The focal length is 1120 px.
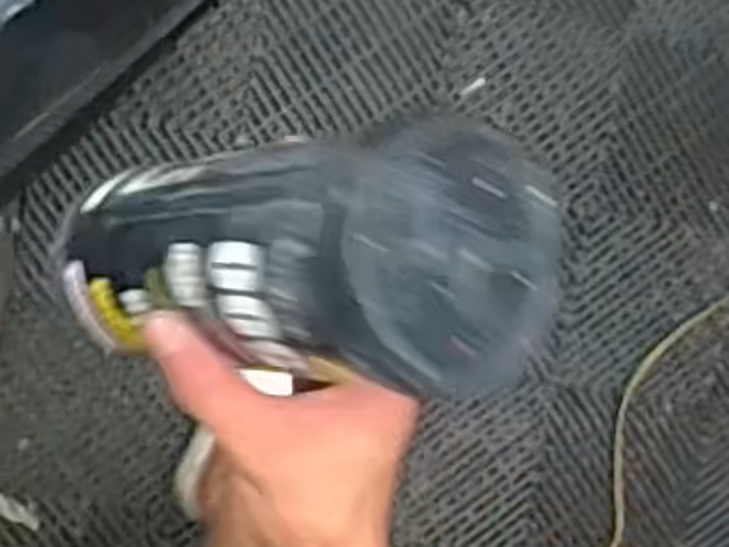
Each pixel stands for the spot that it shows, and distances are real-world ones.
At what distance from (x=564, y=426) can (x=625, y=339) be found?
0.405 feet

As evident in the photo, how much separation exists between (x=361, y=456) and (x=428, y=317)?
11.0 centimetres

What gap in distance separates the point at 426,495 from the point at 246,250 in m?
0.989

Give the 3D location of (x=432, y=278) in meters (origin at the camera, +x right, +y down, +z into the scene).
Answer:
(0.019, 0.001, 0.316)

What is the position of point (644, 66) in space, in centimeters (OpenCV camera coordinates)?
(31.1, -23.0, 124.9)

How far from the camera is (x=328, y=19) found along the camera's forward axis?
1174 millimetres

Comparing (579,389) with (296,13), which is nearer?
(296,13)

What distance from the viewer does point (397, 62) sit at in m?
1.191

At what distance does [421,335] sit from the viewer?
313 mm

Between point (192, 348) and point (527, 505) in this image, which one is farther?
point (527, 505)

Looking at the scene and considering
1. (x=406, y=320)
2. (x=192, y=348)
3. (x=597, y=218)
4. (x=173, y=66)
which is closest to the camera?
(x=406, y=320)

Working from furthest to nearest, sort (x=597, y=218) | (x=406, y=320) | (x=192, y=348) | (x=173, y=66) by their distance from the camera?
(x=597, y=218) → (x=173, y=66) → (x=192, y=348) → (x=406, y=320)

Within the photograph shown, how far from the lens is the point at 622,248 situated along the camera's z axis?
1280 mm

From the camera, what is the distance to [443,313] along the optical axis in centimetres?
31.9

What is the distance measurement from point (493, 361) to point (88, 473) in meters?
0.923

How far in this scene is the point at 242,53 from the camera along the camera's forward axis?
115.4 centimetres

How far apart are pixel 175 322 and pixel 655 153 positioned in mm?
974

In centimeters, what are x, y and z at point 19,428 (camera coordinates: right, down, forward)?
(-35.7, 16.1, 115.1)

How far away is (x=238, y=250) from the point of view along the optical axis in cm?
34.7

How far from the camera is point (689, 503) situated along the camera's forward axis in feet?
4.430

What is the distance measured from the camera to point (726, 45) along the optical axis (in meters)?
1.266

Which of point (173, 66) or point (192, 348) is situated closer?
point (192, 348)

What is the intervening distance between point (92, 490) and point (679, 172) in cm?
73.8
